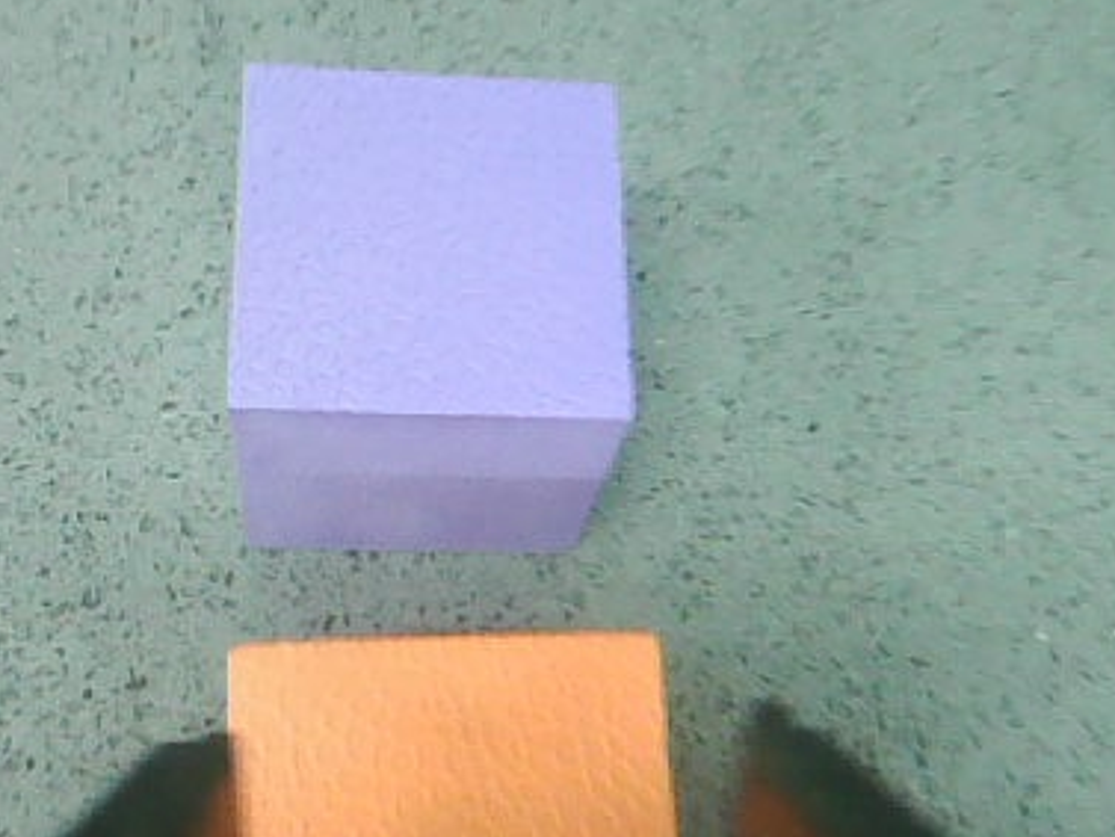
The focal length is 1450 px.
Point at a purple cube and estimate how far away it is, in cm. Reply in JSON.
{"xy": [430, 341], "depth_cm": 20.6}
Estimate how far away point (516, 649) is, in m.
0.192
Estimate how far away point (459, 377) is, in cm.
20.4
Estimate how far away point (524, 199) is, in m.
0.215
